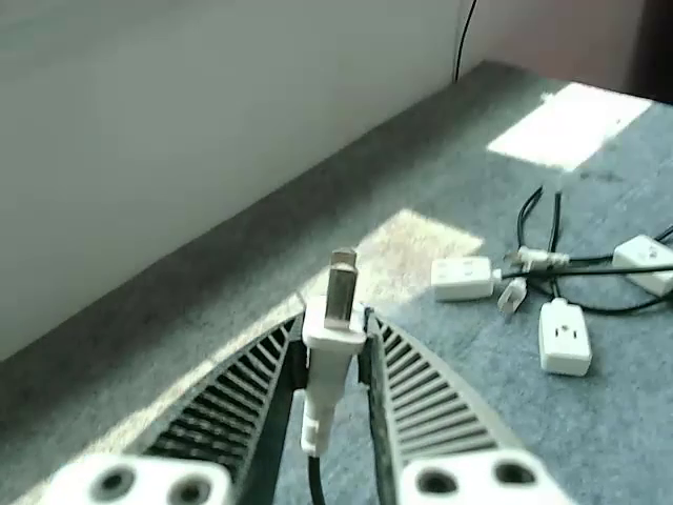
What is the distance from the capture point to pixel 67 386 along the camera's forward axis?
0.388 meters

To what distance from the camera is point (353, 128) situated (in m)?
0.592

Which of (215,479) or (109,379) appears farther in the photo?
(109,379)

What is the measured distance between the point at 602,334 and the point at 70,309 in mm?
453

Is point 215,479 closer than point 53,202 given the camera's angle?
Yes

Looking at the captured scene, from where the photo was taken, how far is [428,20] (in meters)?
0.598

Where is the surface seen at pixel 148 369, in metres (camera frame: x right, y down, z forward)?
(-0.154, 0.096, 0.388)

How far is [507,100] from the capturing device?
612mm

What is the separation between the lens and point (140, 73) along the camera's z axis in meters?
0.400

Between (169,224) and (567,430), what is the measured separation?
15.23 inches

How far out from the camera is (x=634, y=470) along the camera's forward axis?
278 mm

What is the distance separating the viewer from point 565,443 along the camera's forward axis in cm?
29.7

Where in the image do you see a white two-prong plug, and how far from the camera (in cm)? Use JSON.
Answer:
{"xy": [339, 285], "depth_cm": 12.0}

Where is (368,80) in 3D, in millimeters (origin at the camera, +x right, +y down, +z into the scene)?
(37, -207, 574)

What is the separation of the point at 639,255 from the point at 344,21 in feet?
1.207

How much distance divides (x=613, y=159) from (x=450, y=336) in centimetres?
28.4

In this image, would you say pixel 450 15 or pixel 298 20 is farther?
pixel 450 15

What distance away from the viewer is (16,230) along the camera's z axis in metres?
0.390
